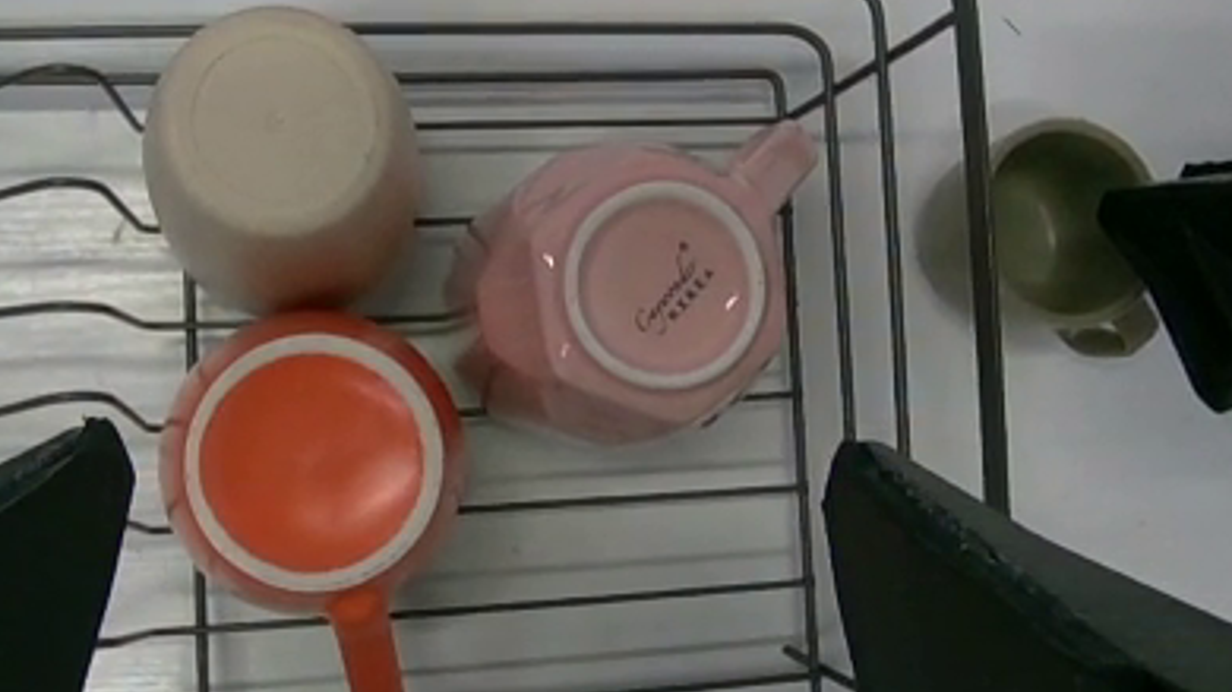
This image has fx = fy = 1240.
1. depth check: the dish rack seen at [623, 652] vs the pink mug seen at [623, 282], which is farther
dish rack
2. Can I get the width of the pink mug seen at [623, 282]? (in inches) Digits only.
3.0
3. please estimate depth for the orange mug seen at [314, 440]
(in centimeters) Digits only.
27.7
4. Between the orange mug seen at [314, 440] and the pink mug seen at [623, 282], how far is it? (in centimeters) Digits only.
7.8
